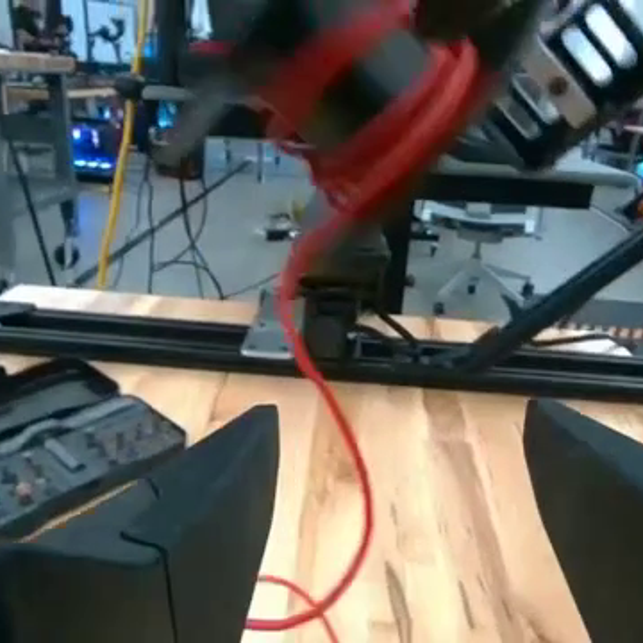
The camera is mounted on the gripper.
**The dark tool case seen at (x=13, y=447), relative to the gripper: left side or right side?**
left

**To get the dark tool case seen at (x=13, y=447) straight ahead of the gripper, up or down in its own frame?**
down

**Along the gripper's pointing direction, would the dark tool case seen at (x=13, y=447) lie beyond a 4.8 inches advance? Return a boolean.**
true

